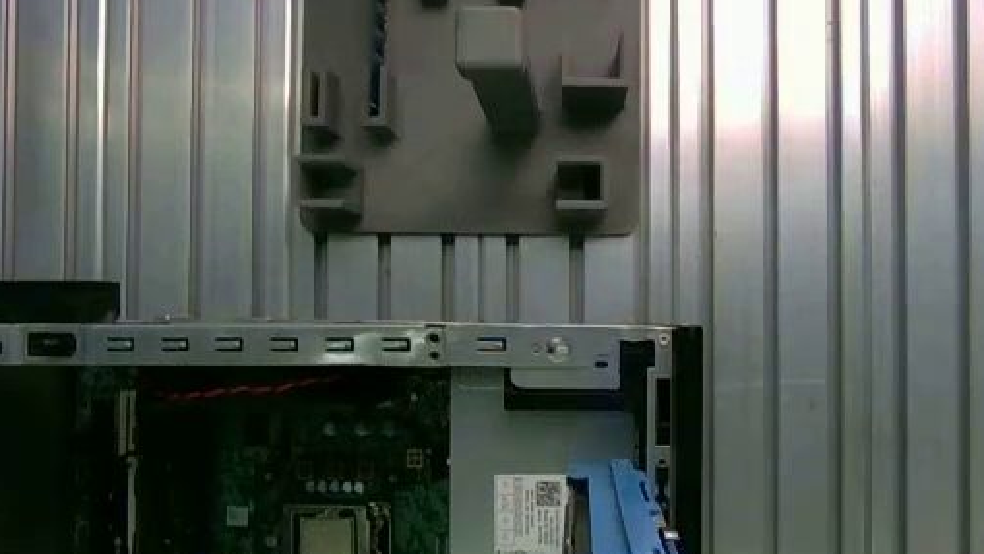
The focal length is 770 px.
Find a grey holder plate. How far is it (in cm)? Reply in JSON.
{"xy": [403, 150], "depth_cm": 46.5}
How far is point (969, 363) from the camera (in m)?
0.47
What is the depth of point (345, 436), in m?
0.45
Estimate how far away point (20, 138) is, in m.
0.47
